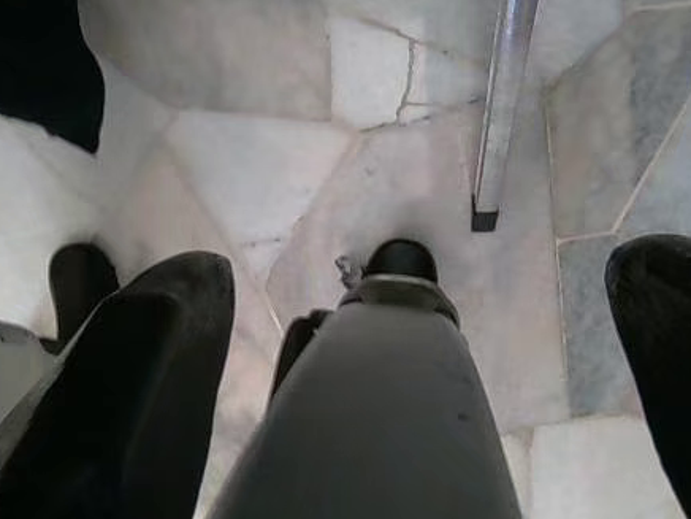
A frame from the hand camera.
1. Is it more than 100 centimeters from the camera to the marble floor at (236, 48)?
Nope.
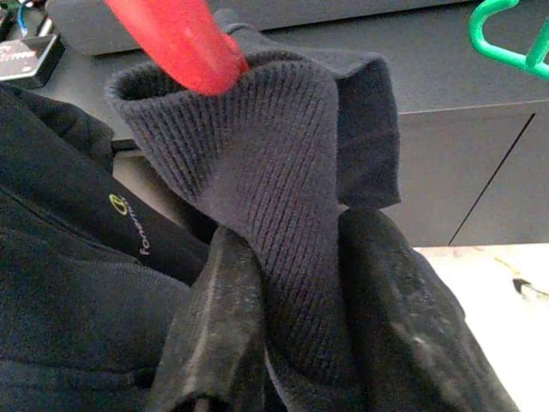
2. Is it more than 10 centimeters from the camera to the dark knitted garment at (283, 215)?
Nope.
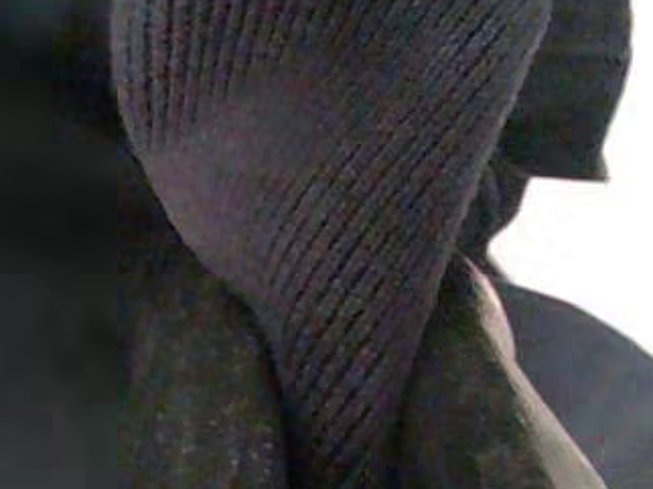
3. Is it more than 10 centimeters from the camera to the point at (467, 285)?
Nope.
